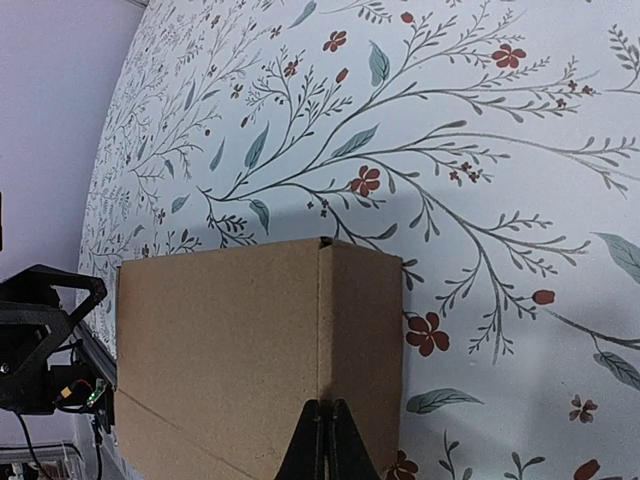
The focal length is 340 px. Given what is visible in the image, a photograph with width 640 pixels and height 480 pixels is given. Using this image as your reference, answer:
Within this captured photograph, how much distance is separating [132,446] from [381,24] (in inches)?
11.50

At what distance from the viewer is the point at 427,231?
0.440ft

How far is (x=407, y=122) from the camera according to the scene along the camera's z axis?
146 millimetres

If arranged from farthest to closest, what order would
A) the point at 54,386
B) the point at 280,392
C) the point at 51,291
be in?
the point at 54,386
the point at 51,291
the point at 280,392

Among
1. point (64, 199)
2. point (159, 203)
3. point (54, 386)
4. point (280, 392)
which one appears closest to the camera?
point (280, 392)

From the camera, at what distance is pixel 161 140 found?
320 millimetres

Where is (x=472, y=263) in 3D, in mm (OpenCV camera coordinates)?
(57, 10, 121)

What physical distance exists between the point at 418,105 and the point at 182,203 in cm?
20.3

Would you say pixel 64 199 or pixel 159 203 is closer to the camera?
pixel 159 203

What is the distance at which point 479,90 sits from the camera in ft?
0.410

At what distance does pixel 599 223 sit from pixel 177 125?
33.1cm

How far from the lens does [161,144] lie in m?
0.318

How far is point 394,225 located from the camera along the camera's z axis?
0.472 feet

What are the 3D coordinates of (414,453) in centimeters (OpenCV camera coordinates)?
(3.9, 9.1, 12.1)

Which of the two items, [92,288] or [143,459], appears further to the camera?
[92,288]

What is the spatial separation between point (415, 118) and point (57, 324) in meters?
0.232

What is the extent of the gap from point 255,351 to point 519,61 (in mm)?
156

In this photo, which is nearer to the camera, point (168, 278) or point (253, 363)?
point (253, 363)

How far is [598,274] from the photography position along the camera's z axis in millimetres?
90

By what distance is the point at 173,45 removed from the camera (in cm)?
36.6

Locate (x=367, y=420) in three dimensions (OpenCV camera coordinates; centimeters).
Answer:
(1.6, 6.4, 10.8)

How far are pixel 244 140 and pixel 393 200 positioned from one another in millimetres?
124

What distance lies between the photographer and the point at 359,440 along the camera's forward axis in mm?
70
